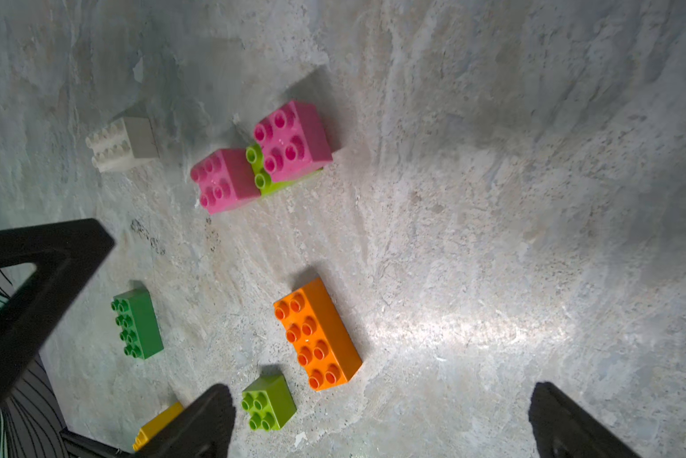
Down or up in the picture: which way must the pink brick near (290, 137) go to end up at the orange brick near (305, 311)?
down
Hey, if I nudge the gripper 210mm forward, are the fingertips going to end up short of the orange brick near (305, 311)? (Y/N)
N
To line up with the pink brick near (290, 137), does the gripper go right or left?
left
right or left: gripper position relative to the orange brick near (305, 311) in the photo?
right
